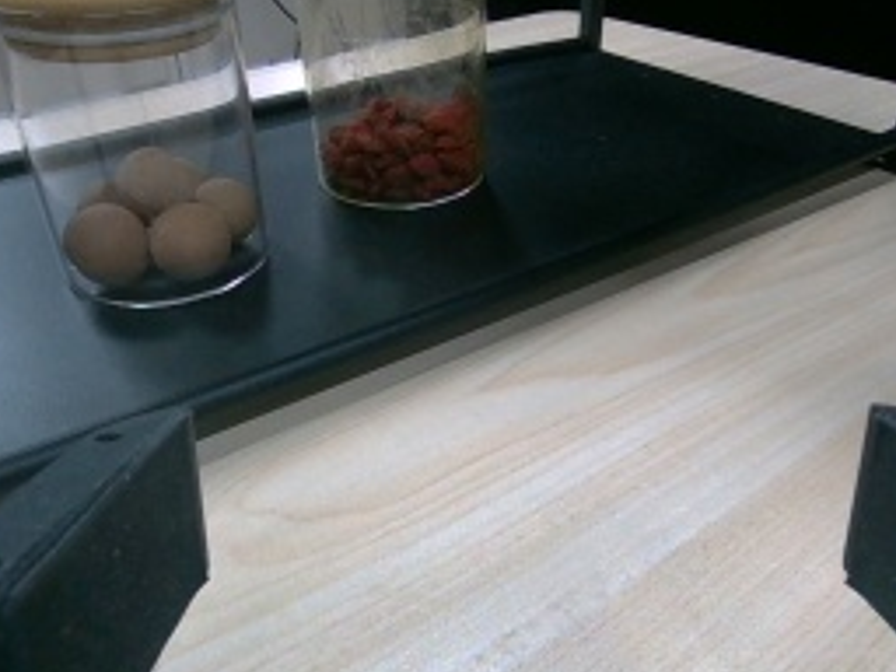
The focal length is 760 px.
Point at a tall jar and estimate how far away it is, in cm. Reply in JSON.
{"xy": [117, 33], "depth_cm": 18.0}
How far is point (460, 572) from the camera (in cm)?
15.9
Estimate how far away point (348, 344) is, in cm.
20.1
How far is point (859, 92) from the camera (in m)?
0.408
